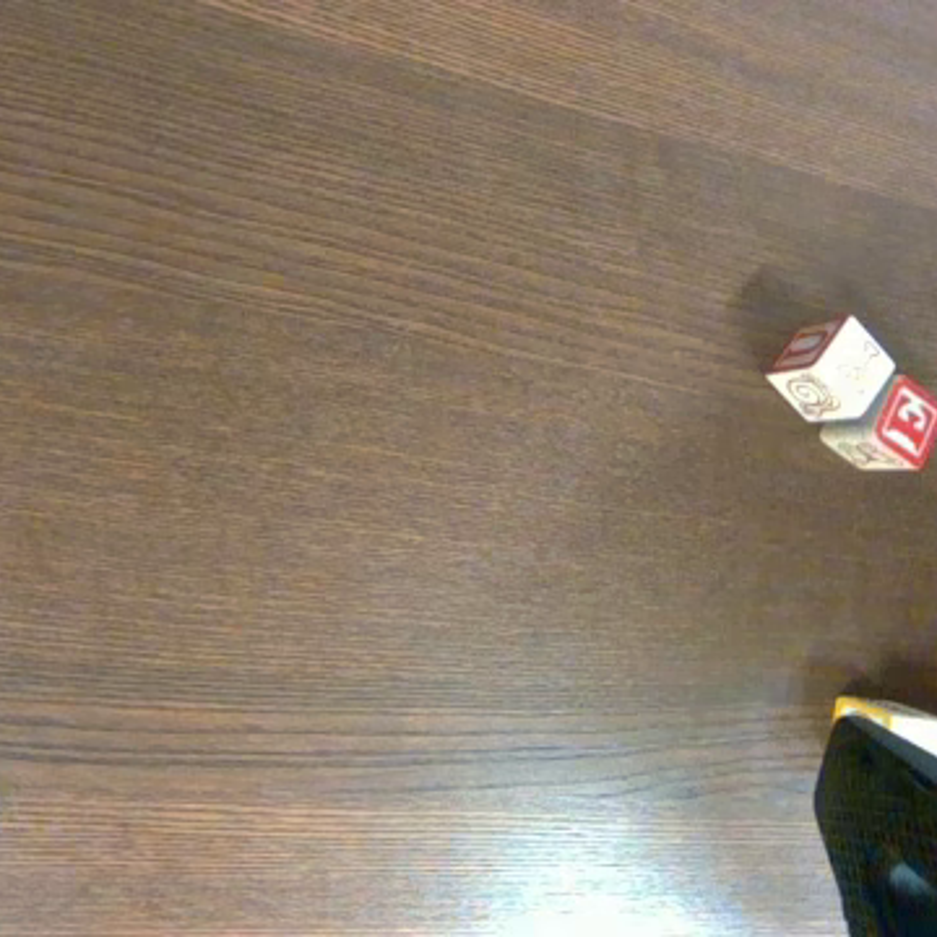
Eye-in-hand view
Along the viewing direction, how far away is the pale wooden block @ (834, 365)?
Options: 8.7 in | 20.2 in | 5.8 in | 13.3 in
13.3 in
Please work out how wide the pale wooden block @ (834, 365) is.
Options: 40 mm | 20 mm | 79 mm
40 mm
